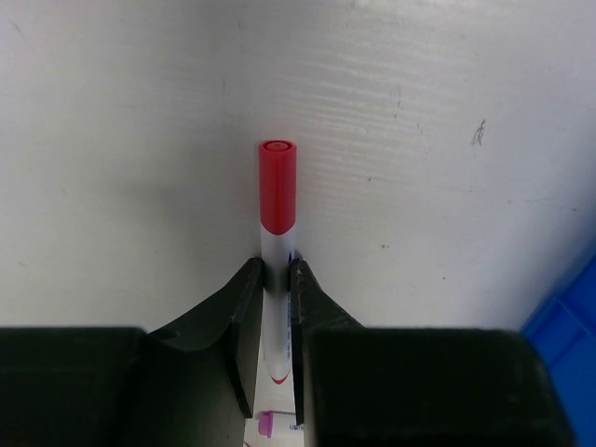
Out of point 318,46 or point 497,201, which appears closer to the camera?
point 318,46

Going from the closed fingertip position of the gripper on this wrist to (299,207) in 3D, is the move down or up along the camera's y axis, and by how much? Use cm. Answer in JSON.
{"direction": "up", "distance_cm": 2.4}

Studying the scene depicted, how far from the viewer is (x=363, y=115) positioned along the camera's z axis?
0.115 meters

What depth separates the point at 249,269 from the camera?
12.8 centimetres

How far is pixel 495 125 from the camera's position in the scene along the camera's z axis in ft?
0.389

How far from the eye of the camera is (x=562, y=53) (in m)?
0.107

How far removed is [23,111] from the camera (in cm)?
11.1

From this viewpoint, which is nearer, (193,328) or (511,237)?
(193,328)

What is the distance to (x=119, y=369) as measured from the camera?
0.035 meters

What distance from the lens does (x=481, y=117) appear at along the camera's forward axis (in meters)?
0.117

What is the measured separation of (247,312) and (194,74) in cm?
7.0

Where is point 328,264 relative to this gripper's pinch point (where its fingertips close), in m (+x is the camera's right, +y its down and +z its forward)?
(0.021, -0.002, 0.001)

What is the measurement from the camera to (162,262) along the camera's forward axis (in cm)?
14.7

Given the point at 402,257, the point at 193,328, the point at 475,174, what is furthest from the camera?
the point at 402,257

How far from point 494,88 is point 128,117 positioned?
0.374ft

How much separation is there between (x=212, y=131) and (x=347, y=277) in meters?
0.081

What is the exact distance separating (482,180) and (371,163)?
0.042 m

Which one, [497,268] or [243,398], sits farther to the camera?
[497,268]

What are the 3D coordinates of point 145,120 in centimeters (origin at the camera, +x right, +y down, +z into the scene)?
(-4.6, -3.3, 11.4)

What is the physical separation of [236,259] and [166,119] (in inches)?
2.36

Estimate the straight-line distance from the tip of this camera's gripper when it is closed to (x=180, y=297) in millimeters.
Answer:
46

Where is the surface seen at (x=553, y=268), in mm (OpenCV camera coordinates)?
(114, 18, 157)

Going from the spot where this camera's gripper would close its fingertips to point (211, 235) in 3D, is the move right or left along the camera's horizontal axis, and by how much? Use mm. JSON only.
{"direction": "left", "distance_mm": 25}

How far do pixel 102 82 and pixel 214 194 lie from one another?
0.048 meters

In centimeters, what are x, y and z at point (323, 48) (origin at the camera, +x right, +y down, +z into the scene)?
(0.9, -5.1, 10.4)

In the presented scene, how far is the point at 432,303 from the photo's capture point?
16.6 centimetres

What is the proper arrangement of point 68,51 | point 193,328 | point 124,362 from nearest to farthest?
point 124,362 → point 193,328 → point 68,51
